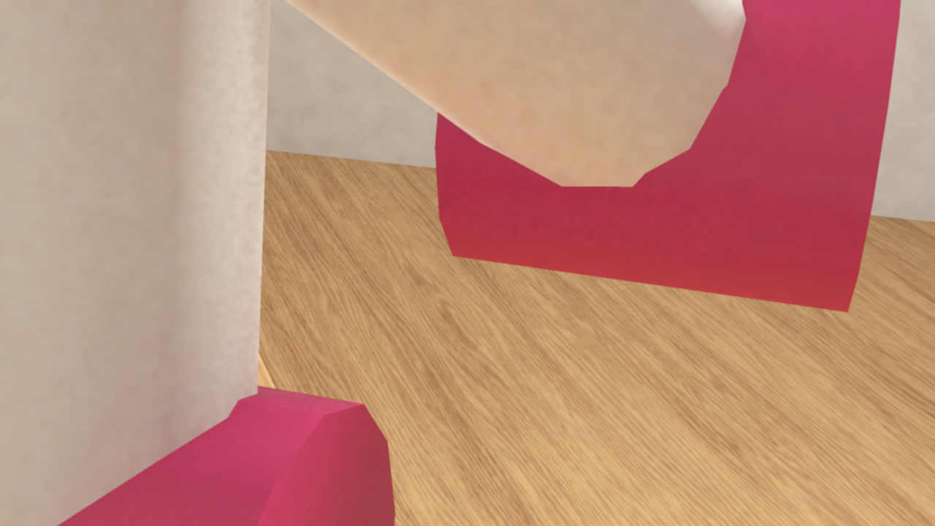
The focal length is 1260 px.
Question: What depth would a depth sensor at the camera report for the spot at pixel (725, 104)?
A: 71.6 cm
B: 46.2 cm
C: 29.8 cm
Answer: C

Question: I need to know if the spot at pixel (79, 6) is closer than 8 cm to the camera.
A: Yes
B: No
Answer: B

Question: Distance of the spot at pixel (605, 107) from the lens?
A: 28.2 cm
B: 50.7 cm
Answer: A

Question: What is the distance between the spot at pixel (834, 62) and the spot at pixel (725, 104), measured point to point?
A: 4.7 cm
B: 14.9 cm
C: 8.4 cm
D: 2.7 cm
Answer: D

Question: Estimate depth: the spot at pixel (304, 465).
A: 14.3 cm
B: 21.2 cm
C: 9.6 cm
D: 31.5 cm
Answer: B

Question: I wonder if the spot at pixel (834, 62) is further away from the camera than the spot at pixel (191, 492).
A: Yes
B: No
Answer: A

